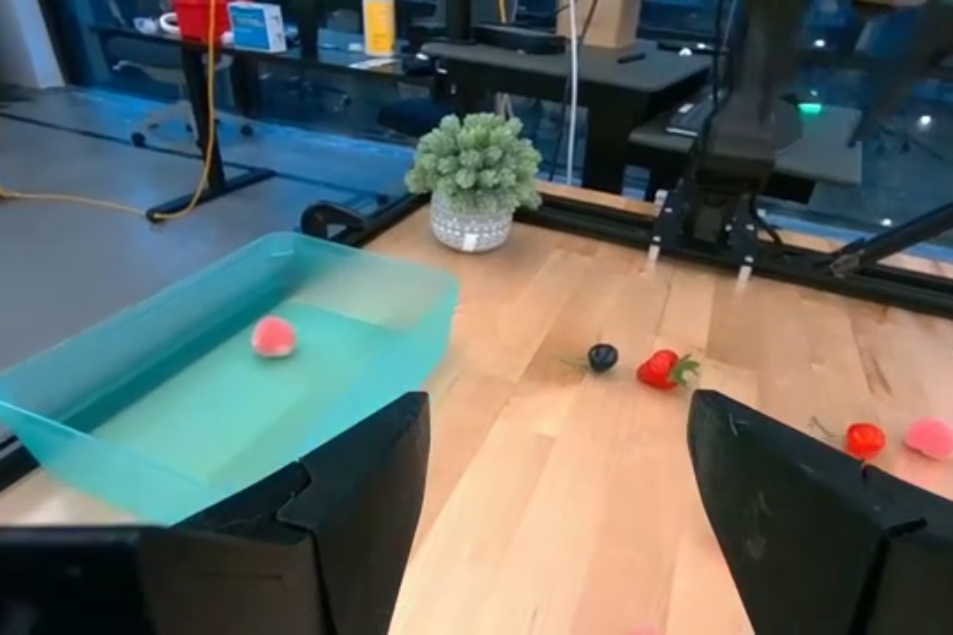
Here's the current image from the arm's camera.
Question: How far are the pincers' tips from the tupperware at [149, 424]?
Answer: 380 millimeters, roughly.

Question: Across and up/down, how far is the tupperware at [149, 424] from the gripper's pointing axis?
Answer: The gripper should go 256 millimeters left and 141 millimeters down.

